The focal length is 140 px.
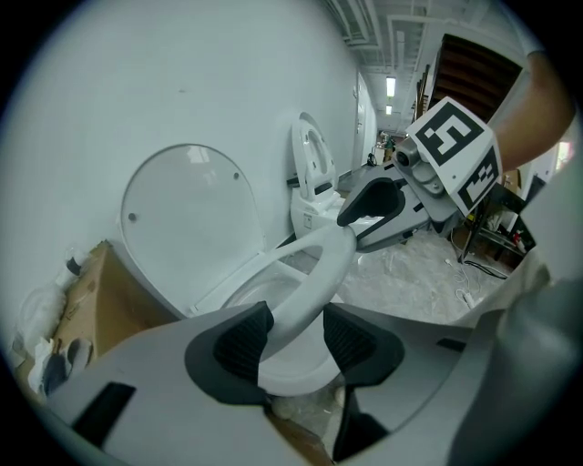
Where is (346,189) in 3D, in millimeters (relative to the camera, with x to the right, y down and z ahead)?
(727, -633, 1809)

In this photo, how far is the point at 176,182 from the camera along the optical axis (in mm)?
239

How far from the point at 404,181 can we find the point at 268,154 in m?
0.769

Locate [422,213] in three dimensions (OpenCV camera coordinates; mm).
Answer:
(125, -21, 105)

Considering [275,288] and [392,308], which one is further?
[392,308]

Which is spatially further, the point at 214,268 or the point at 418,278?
the point at 418,278

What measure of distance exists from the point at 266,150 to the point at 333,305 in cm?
82.6

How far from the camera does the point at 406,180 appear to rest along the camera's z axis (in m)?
0.125

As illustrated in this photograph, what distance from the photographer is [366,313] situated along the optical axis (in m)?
0.070

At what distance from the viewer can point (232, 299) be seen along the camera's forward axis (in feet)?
1.235

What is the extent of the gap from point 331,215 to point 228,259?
651 mm

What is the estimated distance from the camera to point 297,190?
0.923 metres

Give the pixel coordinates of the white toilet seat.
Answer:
(319,274)

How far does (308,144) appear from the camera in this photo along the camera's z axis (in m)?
0.756

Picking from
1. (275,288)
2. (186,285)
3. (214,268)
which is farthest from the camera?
(275,288)

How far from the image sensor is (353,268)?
101.5 centimetres

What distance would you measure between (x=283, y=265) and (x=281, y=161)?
2.242 feet

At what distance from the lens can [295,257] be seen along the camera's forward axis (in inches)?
44.03
